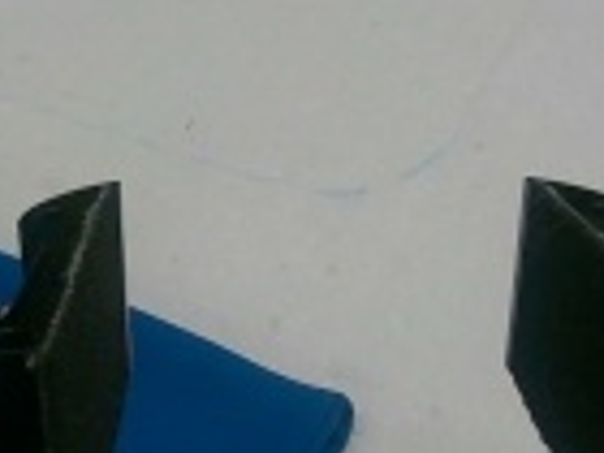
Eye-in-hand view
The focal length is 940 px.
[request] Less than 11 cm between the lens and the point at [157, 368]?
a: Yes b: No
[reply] b
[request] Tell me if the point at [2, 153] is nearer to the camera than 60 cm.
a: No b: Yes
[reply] b
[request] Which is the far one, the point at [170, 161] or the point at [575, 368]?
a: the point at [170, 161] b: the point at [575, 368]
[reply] a
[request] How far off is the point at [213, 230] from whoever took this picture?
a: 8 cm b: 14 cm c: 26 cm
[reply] c
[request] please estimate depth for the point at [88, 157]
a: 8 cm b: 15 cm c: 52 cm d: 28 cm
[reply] d
